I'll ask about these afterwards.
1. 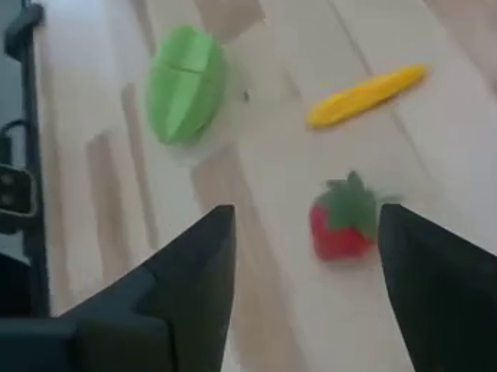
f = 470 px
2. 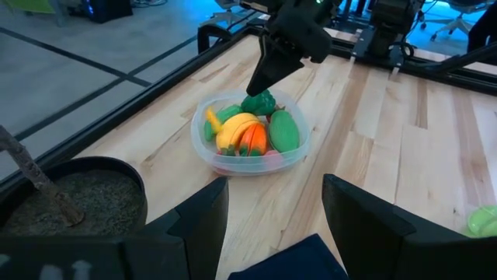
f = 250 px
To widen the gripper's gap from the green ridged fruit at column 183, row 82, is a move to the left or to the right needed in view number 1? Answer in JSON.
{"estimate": "right"}
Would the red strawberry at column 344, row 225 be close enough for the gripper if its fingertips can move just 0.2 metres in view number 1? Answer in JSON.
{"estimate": true}
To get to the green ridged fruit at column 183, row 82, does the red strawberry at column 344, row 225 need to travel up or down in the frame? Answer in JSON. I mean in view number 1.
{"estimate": "up"}
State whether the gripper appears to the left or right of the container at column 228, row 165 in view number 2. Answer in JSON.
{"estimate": "right"}
